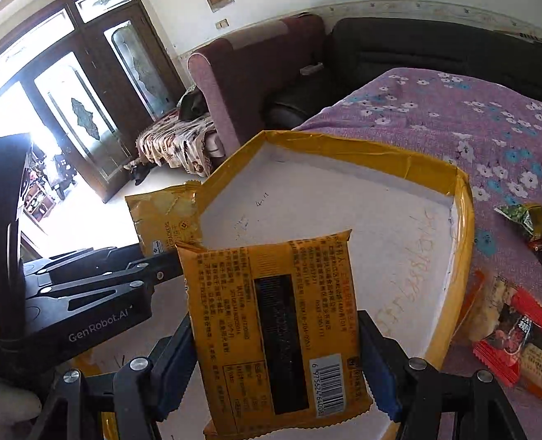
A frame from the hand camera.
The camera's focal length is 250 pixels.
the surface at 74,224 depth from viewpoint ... 95.7 inches
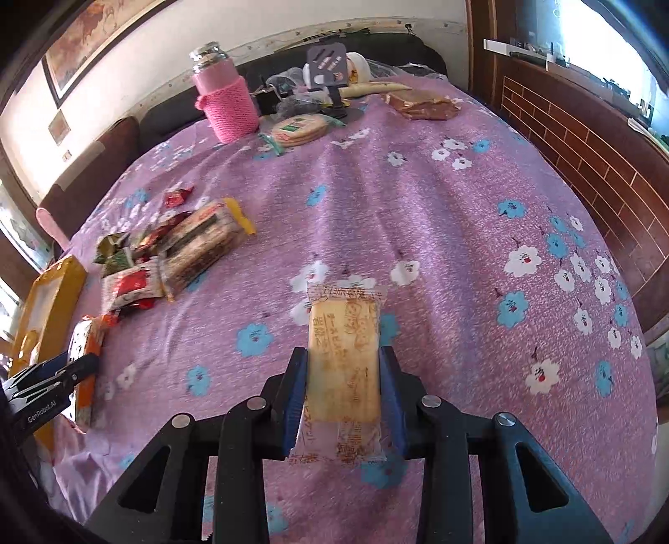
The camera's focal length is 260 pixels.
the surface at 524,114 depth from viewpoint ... 25.4 inches
